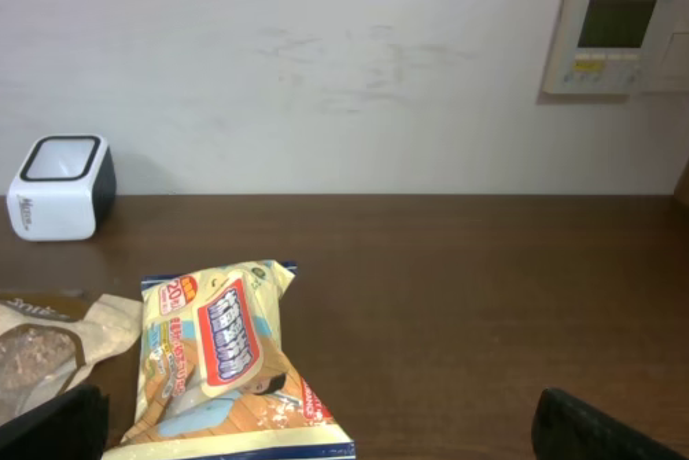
(1) Estimate how far from the lens the bag at (235, 423) is.
(A) 9.2 in
(B) 17.5 in
(C) 2.5 in
(D) 4.8 in
Solution: A
(2) Compute the lateral displacement of the bag at (235, 423) from the center of the fingertips.
(A) left by 1.7 in
(B) right by 1.7 in
Solution: A
